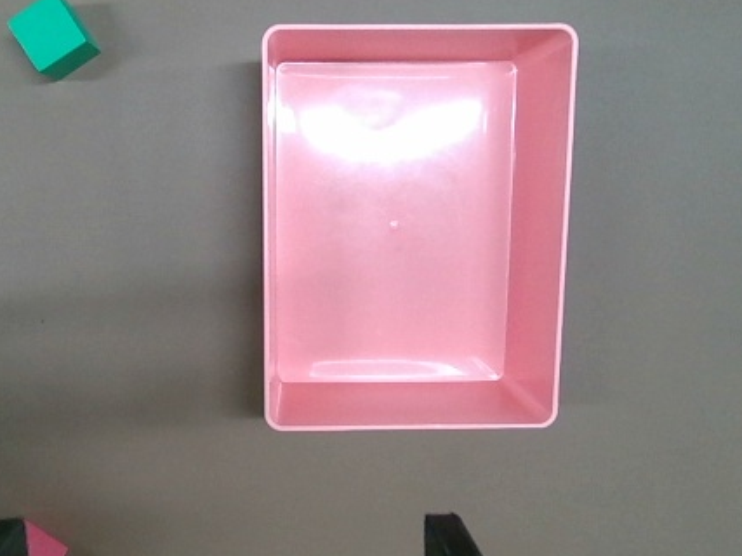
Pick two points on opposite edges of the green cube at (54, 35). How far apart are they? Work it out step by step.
Real size ≈ 5.2 cm
Edges: (28, 54), (79, 19)
Size in the image = sqrt((79 - 28)^2 + (54 - 19)^2) = 62 px
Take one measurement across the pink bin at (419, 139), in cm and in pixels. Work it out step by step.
Real size ≈ 32.7 cm
Edges: (419, 26), (419, 428)
Size in the image = 428 - 26 = 402 px
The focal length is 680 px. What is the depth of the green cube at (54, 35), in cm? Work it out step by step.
Distance from the camera = focal length * real size / size in the image = 680 * 5.2 / 62 = 57.0 cm
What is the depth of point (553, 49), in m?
0.54
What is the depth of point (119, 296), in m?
0.64
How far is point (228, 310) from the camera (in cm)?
64.1
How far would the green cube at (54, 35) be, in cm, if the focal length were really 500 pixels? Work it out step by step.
Distance from the camera = focal length * real size / size in the image = 500 * 5.2 / 62 = 41.9 cm
